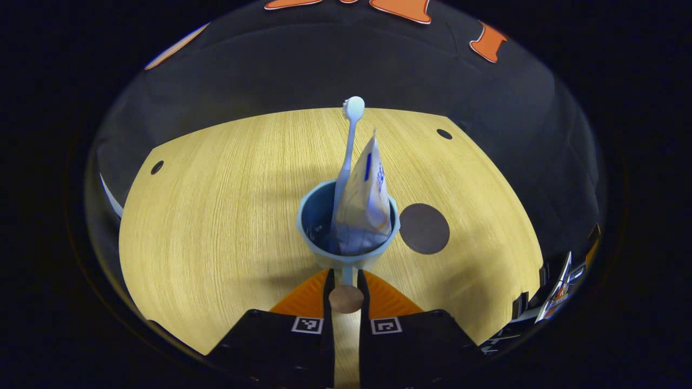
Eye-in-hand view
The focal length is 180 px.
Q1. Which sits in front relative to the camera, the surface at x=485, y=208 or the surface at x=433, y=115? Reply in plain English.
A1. Of the surface at x=485, y=208 and the surface at x=433, y=115, the camera is closer to the surface at x=485, y=208.

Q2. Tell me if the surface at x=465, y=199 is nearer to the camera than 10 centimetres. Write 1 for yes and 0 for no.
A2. 0

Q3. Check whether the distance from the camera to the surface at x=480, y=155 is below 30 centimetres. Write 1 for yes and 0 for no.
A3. 0

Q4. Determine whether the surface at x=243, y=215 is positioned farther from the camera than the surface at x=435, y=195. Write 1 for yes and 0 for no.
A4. 0

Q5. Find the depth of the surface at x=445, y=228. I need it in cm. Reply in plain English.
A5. The camera is separated from the surface at x=445, y=228 by 24 centimetres.

